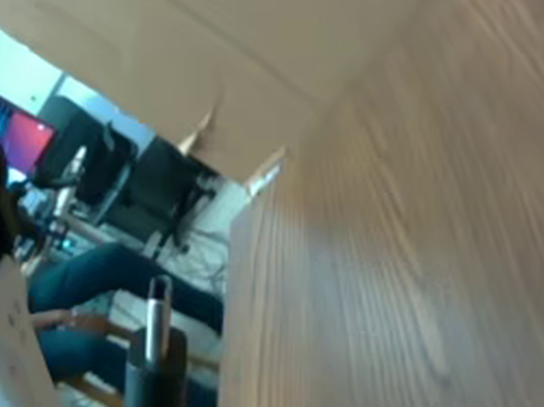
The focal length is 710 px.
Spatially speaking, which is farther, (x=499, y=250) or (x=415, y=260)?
(x=415, y=260)

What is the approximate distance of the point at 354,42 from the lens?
2.670 feet

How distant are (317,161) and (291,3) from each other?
0.573 feet

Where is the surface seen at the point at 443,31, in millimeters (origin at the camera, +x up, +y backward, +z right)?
(168, -731, 164)

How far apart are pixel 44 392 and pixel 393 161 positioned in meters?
0.406

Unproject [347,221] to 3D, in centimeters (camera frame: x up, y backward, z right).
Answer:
(-1.8, -66.0, 6.6)

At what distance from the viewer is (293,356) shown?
1.963 feet

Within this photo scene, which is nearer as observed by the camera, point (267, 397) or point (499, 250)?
point (499, 250)

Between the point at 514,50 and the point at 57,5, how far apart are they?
48.2 cm

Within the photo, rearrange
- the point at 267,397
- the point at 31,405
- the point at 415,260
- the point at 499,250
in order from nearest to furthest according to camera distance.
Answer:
the point at 31,405 → the point at 499,250 → the point at 415,260 → the point at 267,397

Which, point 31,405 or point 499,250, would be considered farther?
point 499,250

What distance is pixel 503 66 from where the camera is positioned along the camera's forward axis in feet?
1.971

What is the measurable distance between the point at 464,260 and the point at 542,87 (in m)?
0.145

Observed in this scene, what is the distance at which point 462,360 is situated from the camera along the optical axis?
0.444m

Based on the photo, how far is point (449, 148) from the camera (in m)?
0.594

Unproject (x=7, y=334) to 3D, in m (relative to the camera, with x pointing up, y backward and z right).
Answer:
(-0.061, -0.311, -0.123)

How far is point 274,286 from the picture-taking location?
2.299 ft

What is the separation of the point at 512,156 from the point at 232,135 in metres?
0.418

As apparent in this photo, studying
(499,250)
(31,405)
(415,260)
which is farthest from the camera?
(415,260)

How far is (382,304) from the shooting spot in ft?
1.778

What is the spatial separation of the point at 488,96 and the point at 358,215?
0.479 ft

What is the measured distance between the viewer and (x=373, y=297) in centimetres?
55.5

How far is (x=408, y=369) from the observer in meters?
0.478
